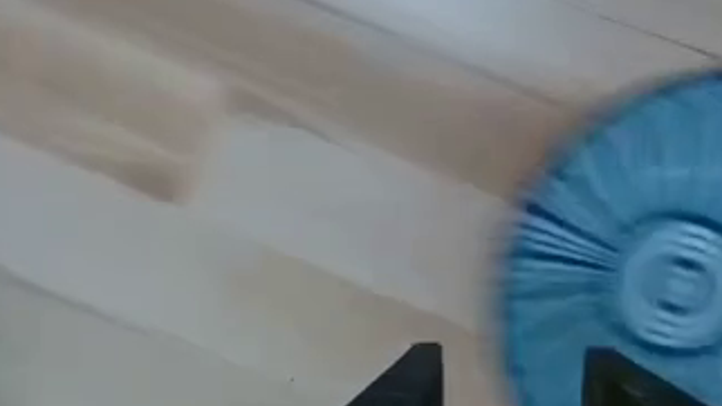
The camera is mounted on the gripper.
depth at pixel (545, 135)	23.5 cm
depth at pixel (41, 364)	26.3 cm
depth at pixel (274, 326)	25.1 cm
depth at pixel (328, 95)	24.4 cm
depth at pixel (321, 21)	24.3 cm
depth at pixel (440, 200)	24.1 cm
